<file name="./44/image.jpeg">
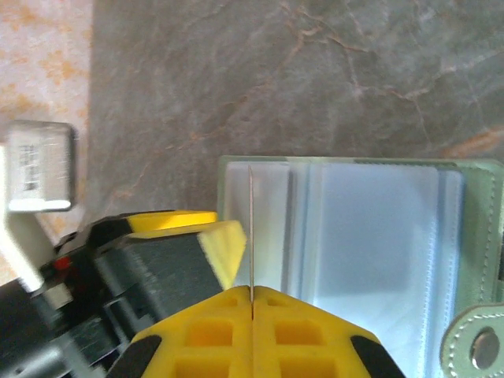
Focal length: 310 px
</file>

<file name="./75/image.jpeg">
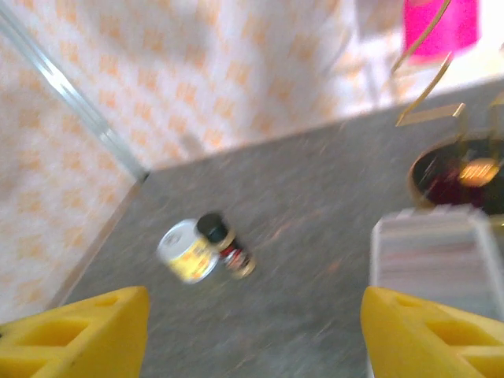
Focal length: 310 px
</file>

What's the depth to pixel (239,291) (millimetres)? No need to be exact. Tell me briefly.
Pixel (239,291) has a depth from the camera of 435 mm.

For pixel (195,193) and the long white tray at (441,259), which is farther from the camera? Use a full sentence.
Between pixel (195,193) and the long white tray at (441,259), the object deeper in the scene is pixel (195,193).

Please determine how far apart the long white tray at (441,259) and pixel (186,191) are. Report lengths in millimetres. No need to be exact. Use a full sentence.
Going straight from the long white tray at (441,259) to pixel (186,191) covers 544 mm.

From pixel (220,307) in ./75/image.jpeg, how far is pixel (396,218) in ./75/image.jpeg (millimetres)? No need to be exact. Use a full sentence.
Between pixel (220,307) in ./75/image.jpeg and pixel (396,218) in ./75/image.jpeg, the distance is 262 mm.

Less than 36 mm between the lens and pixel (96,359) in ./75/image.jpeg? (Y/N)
N

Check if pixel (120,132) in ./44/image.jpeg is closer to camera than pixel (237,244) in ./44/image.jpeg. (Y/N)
N

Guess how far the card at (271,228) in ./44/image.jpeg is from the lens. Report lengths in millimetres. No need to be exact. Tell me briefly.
The card at (271,228) in ./44/image.jpeg sits 175 mm from the camera.

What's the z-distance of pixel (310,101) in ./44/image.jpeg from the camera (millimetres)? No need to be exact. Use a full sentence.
The range from the camera to pixel (310,101) in ./44/image.jpeg is 169 mm.

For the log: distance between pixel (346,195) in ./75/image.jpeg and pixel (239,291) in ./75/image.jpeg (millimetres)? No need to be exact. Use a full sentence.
The distance from pixel (346,195) in ./75/image.jpeg to pixel (239,291) in ./75/image.jpeg is 213 mm.

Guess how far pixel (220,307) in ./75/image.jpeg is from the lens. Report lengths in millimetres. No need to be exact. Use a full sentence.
The distance between the lens and pixel (220,307) in ./75/image.jpeg is 429 mm.

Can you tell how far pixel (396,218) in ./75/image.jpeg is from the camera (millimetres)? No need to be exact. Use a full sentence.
Seen from the camera, pixel (396,218) in ./75/image.jpeg lies at a depth of 338 mm.

